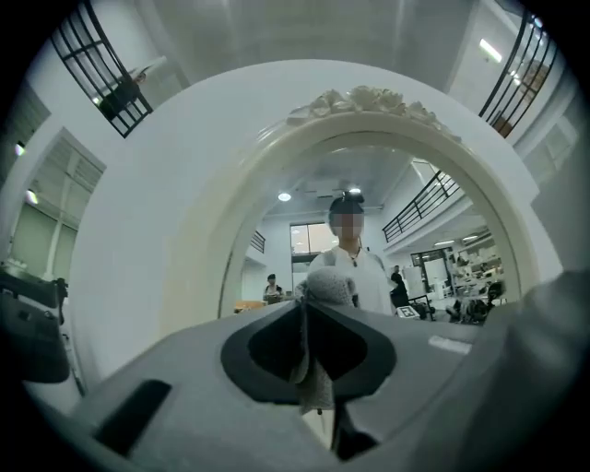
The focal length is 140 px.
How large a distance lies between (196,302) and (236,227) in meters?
0.078

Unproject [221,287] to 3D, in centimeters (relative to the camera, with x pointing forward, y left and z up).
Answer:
(11.7, 7.2, -5.0)

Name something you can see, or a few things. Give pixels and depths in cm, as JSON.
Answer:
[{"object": "grey cloth", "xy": [329, 289], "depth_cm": 11.2}]

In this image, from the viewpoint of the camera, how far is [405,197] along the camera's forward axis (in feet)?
14.203

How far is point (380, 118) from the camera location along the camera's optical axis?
0.162 meters

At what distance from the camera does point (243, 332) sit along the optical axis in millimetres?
63

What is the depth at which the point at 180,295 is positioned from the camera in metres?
0.094

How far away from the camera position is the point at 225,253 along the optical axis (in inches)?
4.81

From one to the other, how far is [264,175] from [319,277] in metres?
0.118

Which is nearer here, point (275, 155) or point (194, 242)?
point (194, 242)

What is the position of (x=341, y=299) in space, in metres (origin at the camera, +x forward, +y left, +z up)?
(0.107, -0.036, -0.054)

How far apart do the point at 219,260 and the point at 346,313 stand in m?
0.113

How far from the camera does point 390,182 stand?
473.2cm

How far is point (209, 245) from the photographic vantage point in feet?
0.357

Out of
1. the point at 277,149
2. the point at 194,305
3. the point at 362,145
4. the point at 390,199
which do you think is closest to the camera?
the point at 194,305

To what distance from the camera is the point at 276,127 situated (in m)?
0.149

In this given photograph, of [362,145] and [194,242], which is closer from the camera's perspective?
[194,242]

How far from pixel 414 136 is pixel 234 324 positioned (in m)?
0.339
